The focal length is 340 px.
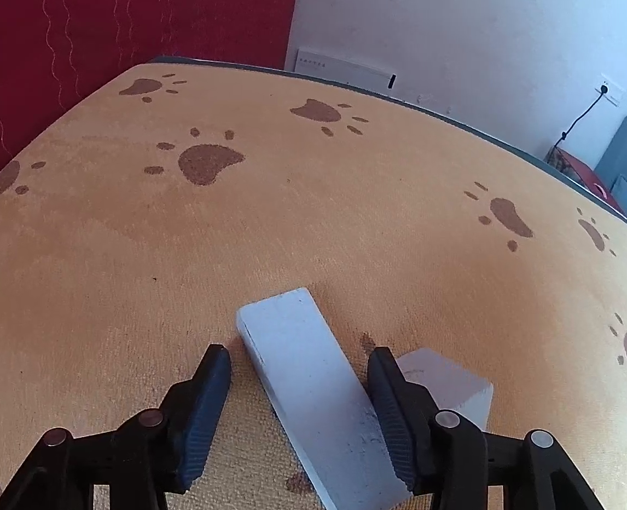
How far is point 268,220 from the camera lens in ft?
0.568

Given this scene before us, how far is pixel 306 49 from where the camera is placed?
1196 millimetres

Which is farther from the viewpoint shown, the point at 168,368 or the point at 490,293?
the point at 490,293

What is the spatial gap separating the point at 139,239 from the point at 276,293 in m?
0.074

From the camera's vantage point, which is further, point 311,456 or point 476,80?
point 476,80

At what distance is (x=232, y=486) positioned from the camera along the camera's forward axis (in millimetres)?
93

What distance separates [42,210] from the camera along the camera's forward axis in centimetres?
14.8

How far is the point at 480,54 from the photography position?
1.046 meters

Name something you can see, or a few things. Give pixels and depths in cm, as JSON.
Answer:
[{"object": "long block", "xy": [318, 405], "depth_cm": 10.3}, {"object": "shorter block", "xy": [455, 383], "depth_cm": 10.8}]

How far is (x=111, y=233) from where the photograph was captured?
149 mm

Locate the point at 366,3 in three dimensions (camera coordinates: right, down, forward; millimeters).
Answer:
(215, -957, 1010)

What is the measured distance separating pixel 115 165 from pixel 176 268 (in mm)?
96

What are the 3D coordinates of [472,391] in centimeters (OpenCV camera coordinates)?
(5.6, 4.7, 10.1)

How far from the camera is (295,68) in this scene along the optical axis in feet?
4.139

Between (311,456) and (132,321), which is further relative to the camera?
(132,321)

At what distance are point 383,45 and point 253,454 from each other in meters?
1.395

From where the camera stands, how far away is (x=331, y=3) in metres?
1.032

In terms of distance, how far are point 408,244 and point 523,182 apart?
0.617 feet
